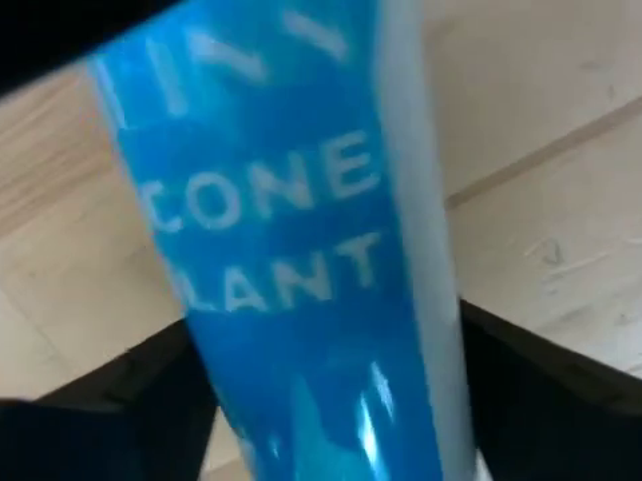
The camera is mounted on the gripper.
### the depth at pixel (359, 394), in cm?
Roughly 6.5 cm.

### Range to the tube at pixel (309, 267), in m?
Depth: 0.058 m.

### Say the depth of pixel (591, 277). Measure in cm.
9.7 cm or so.

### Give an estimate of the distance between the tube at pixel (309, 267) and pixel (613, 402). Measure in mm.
The distance is about 45 mm.

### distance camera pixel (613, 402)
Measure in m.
It's about 0.060 m away.

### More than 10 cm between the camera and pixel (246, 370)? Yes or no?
no

